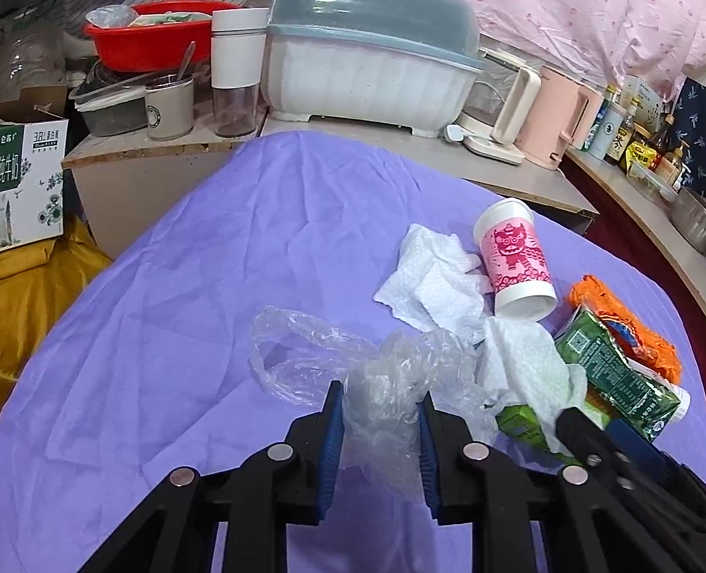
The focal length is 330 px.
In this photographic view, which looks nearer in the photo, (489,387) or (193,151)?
(489,387)

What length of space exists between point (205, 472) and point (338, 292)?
0.488 ft

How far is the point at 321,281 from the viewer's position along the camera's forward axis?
9.46 inches

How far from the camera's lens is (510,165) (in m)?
0.60

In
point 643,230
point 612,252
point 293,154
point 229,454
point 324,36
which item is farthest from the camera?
point 612,252

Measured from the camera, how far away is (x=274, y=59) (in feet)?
1.42

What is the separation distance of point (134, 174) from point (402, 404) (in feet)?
1.81

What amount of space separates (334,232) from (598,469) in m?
0.25

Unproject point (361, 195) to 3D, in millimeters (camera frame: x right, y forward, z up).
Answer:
(8, 328, 92)

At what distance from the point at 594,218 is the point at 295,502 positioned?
771 millimetres

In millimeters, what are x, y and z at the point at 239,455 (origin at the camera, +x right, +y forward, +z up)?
(-60, 148, -86)

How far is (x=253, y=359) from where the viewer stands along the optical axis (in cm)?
17.1

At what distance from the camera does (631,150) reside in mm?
692

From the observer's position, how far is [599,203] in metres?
0.60

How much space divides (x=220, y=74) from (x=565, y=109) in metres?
0.69

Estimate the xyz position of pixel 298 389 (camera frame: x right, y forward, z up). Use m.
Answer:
(-0.028, 0.157, -0.050)

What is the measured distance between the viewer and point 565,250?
1.152 feet

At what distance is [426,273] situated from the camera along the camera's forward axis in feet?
0.76

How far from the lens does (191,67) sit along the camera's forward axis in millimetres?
382

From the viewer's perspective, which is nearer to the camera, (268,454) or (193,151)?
(268,454)

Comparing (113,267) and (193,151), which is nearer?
(113,267)

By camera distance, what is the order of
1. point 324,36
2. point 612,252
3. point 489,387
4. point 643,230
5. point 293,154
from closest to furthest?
1. point 489,387
2. point 293,154
3. point 324,36
4. point 643,230
5. point 612,252

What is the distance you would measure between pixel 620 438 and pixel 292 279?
0.25 metres
